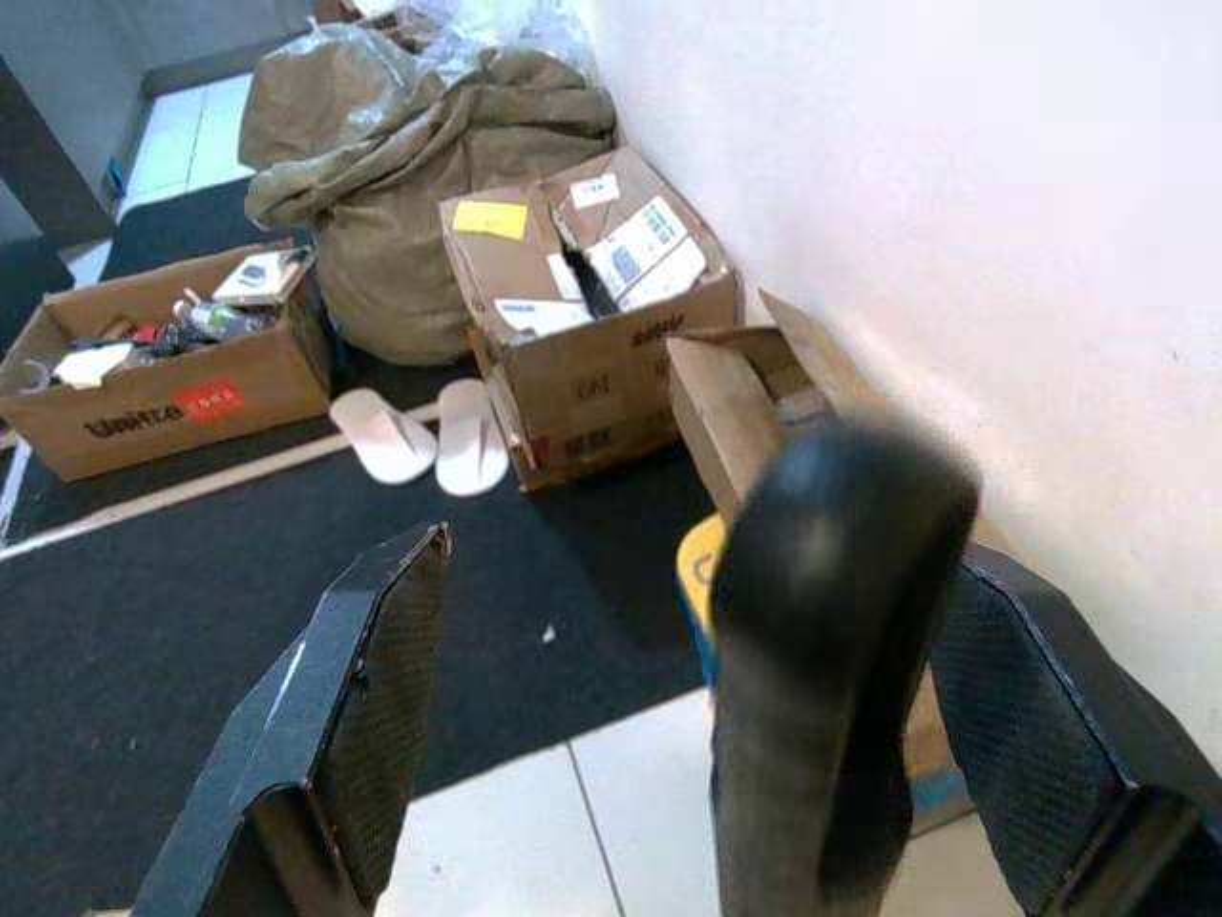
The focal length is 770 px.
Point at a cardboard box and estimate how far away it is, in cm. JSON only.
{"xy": [579, 392], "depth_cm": 88.6}
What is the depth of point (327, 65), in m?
1.09
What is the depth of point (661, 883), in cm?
71.8
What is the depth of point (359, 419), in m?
1.20
